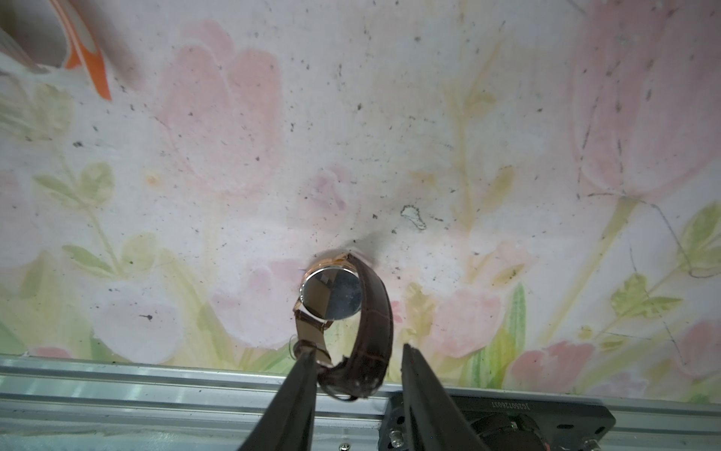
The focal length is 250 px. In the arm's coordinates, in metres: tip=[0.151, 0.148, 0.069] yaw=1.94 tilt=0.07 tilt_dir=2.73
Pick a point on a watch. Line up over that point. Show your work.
Watch: at (331, 292)
Spot straight below the gripper: (353, 277)
Offset right in the image ≈ -0.014 m
Offset up in the image ≈ -0.013 m
Image right, in the arm's axes = (cos(yaw), sin(yaw)) = (cos(1.94), sin(1.94)) = (-0.361, 0.933)
Image up, in the arm's axes = (-sin(yaw), cos(yaw)) = (-0.933, -0.361)
Move = offset right × image right + offset up × image up = -0.014 × (-0.361, 0.933) + (-0.013) × (-0.933, -0.361) = (0.017, -0.008) m
Goal = tip + move = (0.151, 0.148) + (0.017, -0.008) = (0.168, 0.140) m
Length of the move = √(0.017² + (-0.008)²) = 0.019 m
Lined up before the move (within 0.02 m)? 0.019 < 0.02, so yes
